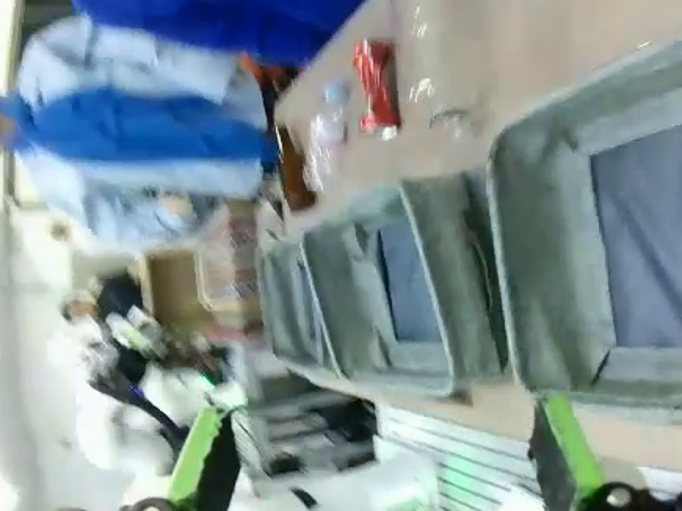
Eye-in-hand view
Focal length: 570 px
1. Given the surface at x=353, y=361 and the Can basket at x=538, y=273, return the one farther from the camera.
surface at x=353, y=361
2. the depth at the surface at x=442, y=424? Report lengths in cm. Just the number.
95.8
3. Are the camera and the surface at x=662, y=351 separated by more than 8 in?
yes
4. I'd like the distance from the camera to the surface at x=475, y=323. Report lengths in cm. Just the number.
53.1
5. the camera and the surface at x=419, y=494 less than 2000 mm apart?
yes
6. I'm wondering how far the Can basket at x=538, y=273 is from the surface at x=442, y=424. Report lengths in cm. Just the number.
58.1
